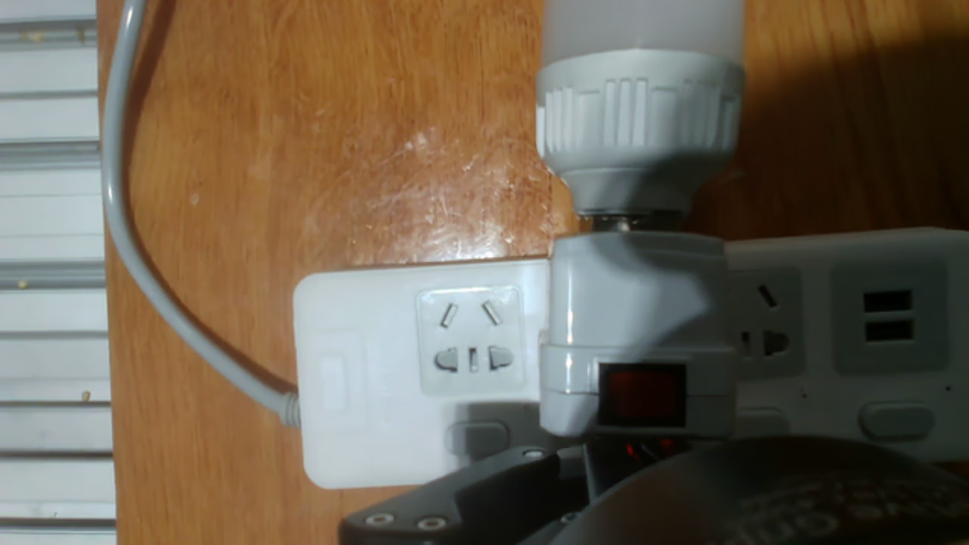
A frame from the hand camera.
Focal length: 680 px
In image pixel coordinates, with x growing rightward, does the red switch have a larger x value than the socket?
1: no
2: yes
2

After rotating the frame by 180°, which direction from the red switch, right or left, would you look to find the socket?
1: right
2: left
1

In a depth map coloured red for near and blue for far, would the red switch be redder than the socket?
1: no
2: yes
2

If a depth image from this camera shows near things brighter, would the red switch appear darker than the socket?
1: no
2: yes
1

